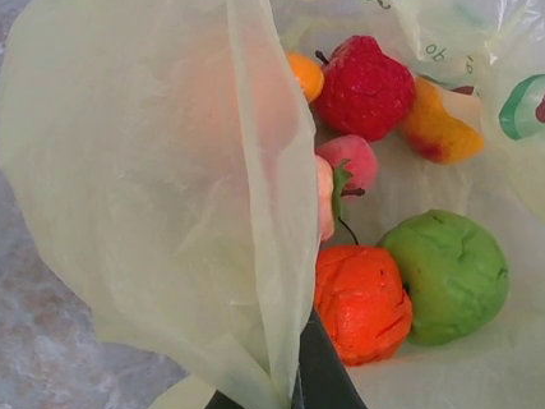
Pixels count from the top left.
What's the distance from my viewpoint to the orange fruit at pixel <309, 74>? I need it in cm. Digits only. 27.9
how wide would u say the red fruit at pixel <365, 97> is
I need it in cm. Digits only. 5.8
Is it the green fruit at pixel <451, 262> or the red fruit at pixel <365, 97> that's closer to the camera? green fruit
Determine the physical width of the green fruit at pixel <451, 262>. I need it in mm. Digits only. 54
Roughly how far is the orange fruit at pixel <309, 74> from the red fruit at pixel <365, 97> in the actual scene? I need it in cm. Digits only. 4.2
